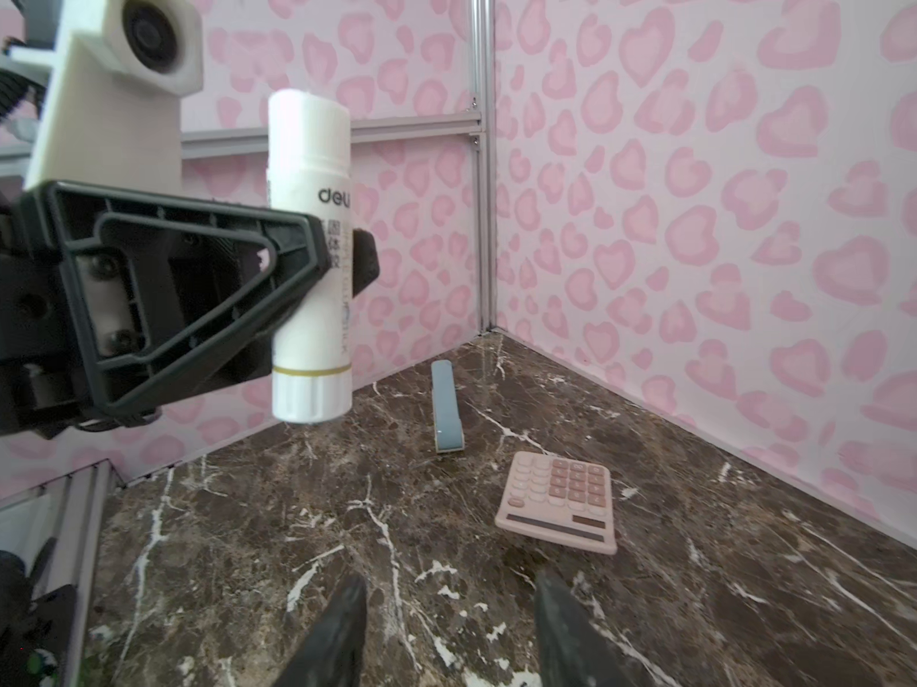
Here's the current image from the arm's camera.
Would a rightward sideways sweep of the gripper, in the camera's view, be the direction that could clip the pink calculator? yes
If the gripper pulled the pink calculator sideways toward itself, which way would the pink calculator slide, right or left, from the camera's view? left
